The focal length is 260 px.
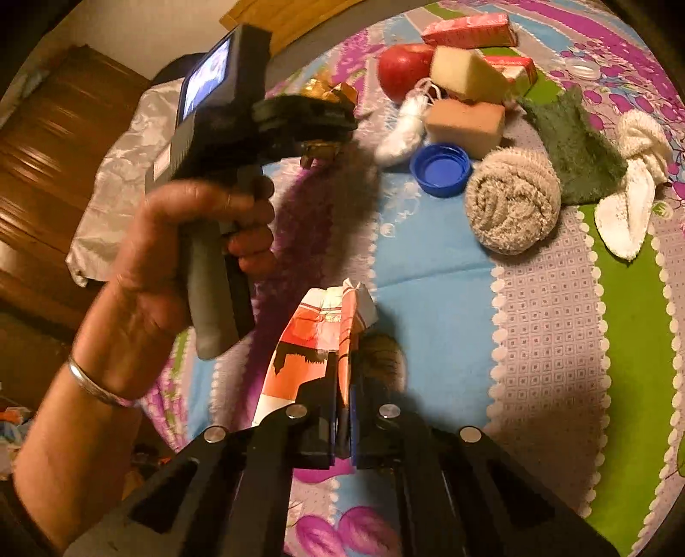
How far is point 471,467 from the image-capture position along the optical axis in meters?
0.052

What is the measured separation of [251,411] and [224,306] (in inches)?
4.33

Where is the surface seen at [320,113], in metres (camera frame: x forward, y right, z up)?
(0.129, -0.012, 0.105)

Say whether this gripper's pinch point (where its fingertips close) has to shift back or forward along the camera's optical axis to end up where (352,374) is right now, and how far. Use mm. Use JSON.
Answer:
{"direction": "back", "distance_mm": 28}

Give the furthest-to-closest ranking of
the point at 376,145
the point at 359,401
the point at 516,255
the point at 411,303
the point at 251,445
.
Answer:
the point at 376,145, the point at 411,303, the point at 516,255, the point at 359,401, the point at 251,445

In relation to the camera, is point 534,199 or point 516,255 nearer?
point 534,199

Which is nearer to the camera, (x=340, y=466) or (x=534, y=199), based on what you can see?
(x=534, y=199)

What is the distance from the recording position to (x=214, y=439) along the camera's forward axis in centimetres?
6.2

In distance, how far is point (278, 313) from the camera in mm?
220

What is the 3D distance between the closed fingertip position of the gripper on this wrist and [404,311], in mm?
51

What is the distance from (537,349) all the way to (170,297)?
0.199 m

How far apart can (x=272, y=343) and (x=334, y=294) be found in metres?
0.095

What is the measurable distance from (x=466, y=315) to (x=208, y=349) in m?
0.148

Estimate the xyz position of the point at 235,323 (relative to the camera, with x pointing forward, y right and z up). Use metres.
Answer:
(0.144, -0.061, -0.018)

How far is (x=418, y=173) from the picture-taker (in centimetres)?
16.8

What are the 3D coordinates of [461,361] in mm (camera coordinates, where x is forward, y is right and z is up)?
(124, 62, -36)

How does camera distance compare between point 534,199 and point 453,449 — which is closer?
point 453,449

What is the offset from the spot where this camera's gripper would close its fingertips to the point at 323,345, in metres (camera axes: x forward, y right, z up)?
(0.001, -0.010, 0.010)

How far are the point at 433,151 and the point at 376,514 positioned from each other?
23.8 centimetres

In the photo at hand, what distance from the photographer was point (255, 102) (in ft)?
0.358

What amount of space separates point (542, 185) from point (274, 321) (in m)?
0.215

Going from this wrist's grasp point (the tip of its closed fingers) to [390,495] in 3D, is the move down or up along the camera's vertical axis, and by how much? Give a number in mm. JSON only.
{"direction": "down", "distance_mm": 75}

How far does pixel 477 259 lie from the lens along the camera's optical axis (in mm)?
137

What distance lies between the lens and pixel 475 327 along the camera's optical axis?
126mm

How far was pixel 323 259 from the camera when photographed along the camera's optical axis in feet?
0.689

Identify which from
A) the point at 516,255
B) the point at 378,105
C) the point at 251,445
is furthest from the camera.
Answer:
the point at 378,105

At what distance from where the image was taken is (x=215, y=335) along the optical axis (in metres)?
0.137
